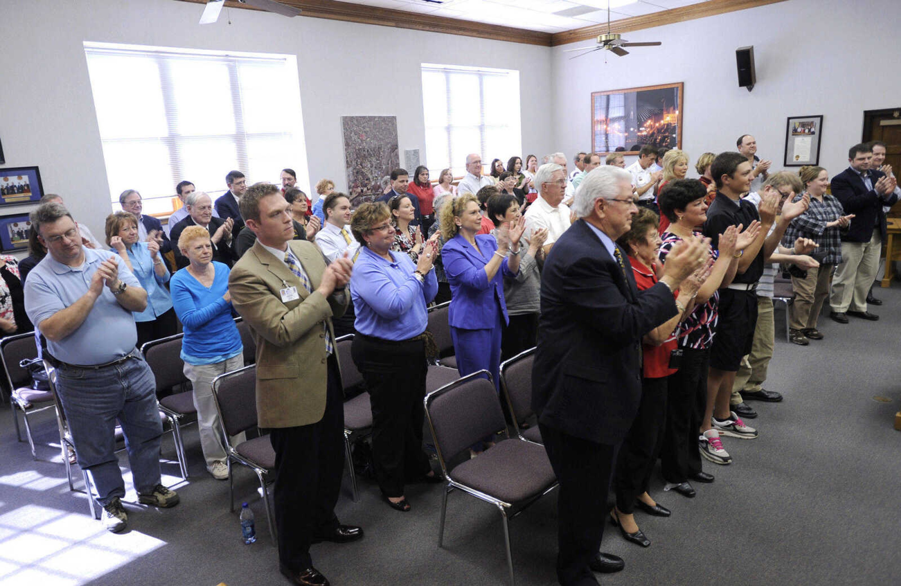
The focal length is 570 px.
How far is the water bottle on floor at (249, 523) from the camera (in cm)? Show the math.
Edges: (245, 502), (249, 544)
Real span ~ 20.6 cm
Apparent span = sqrt((249 - 245)**2 + (544 - 502)**2) = 42 px
Distance = focal length * real span / apparent span = 570 * 20.6 / 42 = 279.6 cm
